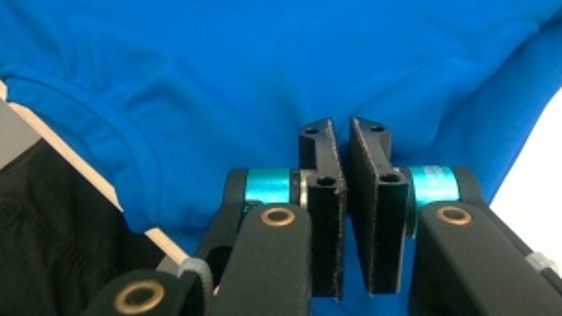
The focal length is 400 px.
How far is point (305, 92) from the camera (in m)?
0.173
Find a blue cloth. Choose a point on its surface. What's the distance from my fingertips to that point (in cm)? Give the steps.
Where the fingertips would meet: at (331, 179), depth ≈ 11.2 cm
Blue cloth: at (178, 43), depth ≈ 19.1 cm
Forward = object depth - fingertip depth = 19.1 - 11.2 = 7.9 cm
Right of the fingertips ≈ -6.6 cm
Down from the fingertips ≈ -6.0 cm
Total distance = √(forward² + right² + down²) = √(7.9² + (-6.6)² + (-6.0)²) = 11.9 cm
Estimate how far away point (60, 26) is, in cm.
20.5
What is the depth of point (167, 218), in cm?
16.4
